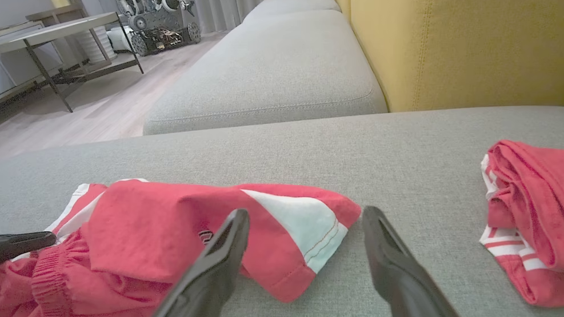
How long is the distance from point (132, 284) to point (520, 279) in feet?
0.851

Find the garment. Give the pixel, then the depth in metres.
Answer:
(164, 217), 0.168 metres

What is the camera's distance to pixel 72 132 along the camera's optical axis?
163.9 cm

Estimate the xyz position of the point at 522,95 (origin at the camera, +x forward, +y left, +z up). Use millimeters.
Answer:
(470, -420, 112)

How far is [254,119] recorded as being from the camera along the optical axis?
1.995ft

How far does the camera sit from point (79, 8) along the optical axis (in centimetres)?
281.1

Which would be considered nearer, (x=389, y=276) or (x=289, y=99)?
(x=389, y=276)

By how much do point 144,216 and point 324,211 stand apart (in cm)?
11.9

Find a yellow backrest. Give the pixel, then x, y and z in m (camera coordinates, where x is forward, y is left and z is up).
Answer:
(479, 34), at (0.433, -0.305, 0.192)

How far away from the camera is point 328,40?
0.897 meters

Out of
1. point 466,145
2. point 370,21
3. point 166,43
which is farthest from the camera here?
point 166,43

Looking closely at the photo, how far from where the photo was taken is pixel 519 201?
17.7cm

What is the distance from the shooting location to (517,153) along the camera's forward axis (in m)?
0.204

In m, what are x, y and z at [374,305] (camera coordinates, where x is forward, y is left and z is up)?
(0.176, -0.062, -0.100)

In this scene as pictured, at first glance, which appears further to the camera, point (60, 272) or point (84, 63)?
point (84, 63)

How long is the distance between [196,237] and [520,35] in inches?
21.47

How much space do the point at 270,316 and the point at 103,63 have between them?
3527mm

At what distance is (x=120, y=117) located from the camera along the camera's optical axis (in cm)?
170.1

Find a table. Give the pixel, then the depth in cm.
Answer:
(50, 28), 193.8 cm

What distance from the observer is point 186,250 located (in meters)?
0.167
